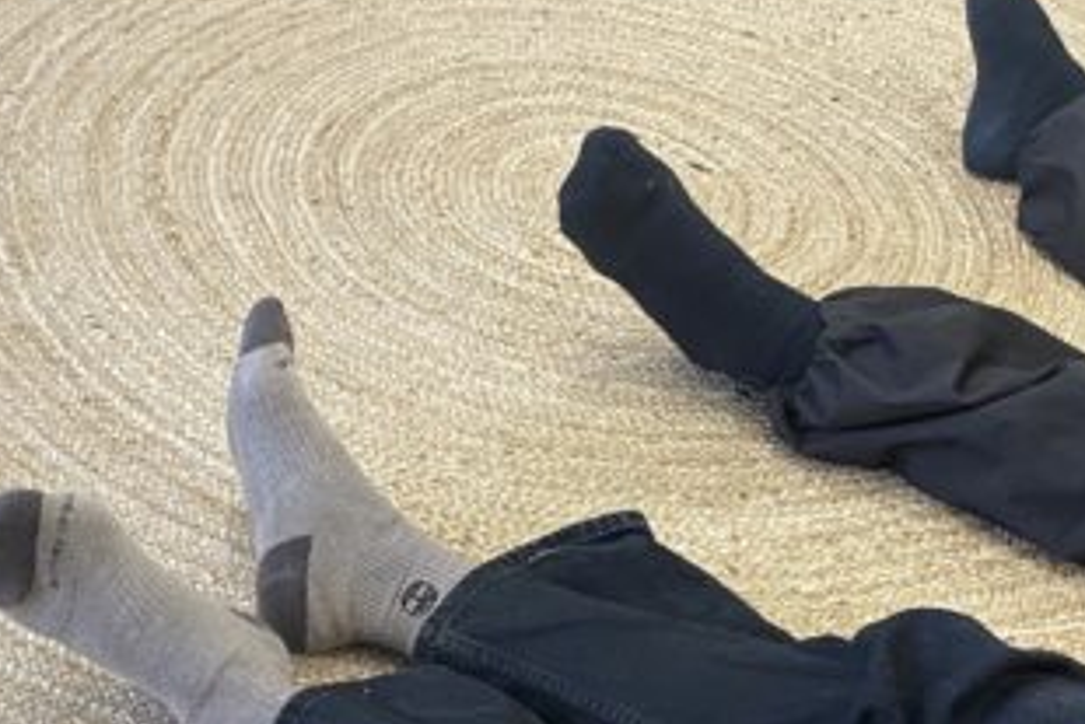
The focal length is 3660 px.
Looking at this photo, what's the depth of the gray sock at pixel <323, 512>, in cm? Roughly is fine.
257 cm
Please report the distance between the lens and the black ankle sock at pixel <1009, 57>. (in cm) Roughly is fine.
313 cm
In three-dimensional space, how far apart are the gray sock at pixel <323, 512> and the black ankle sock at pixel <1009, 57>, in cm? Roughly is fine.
91 cm
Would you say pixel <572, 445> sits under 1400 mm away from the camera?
No
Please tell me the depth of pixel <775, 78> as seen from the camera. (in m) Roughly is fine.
3.32 m
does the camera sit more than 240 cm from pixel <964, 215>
Yes
